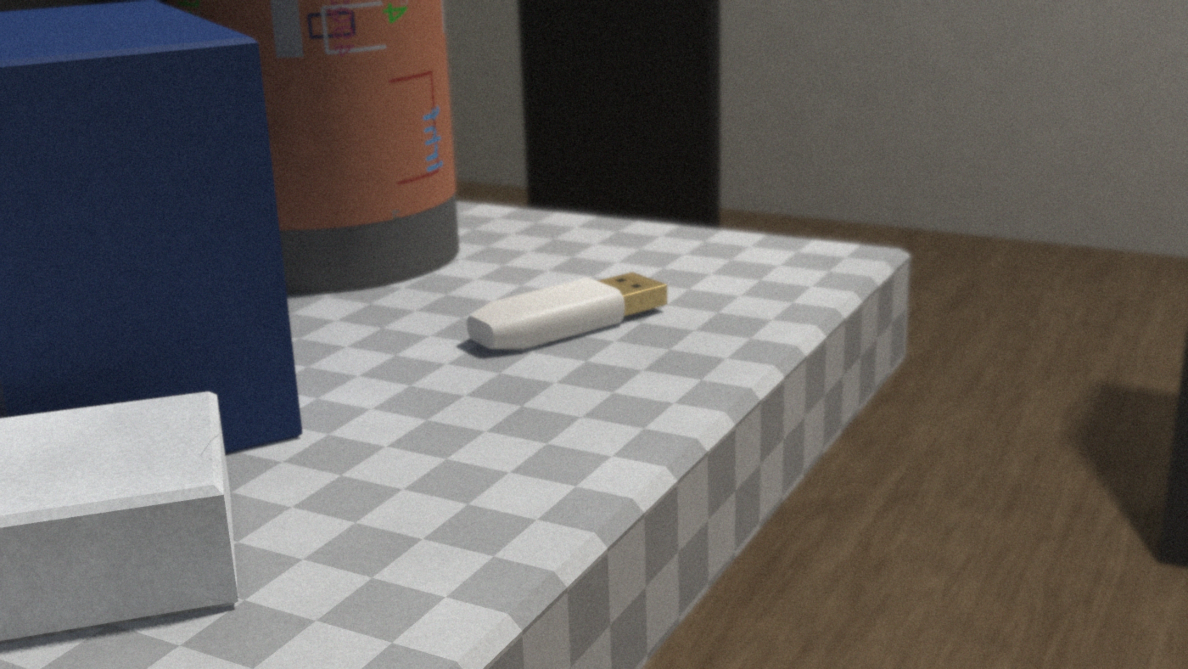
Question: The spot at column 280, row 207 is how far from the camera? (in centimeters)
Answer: 29.5 centimetres

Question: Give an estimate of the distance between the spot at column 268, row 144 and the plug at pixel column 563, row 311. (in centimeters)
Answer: 7.5 centimetres

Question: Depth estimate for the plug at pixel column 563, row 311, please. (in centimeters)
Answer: 26.6 centimetres

